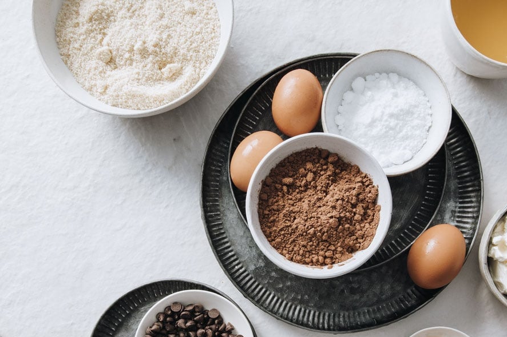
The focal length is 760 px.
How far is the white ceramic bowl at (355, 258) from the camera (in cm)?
63.6
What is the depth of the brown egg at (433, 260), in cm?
65.5
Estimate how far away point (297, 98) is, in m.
0.65
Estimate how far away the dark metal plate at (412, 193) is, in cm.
69.3
